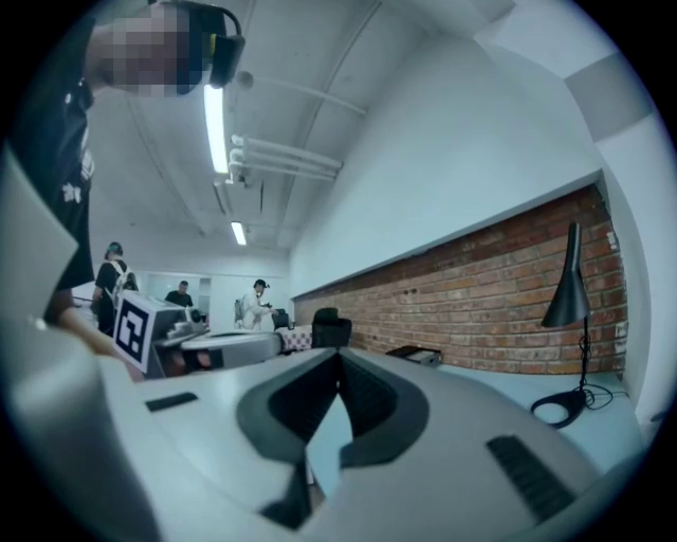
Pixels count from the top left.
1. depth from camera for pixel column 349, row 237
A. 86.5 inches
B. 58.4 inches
B
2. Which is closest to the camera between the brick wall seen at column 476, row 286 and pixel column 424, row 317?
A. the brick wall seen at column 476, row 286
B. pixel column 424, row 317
A
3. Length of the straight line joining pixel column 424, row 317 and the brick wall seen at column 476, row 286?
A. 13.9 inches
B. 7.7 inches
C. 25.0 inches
A
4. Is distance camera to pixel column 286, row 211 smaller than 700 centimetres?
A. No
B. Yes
B
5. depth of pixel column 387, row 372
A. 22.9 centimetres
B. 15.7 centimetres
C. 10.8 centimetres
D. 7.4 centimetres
D
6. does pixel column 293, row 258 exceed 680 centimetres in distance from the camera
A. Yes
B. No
B
